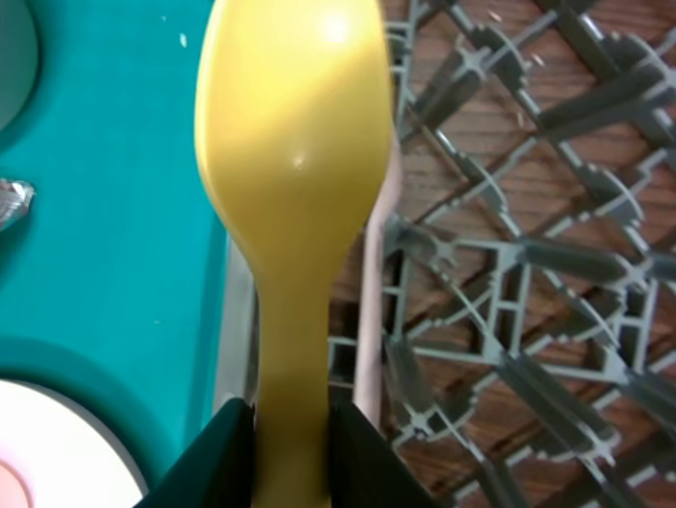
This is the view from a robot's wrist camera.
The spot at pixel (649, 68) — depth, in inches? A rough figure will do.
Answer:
8 inches
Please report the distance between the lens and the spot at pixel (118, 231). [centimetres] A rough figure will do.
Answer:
23 centimetres
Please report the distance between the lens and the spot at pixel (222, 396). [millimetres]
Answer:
139 millimetres
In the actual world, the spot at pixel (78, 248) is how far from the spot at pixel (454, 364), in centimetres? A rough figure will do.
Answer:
20 centimetres
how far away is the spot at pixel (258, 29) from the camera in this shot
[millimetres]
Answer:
81 millimetres
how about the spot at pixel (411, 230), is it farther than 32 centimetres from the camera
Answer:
No
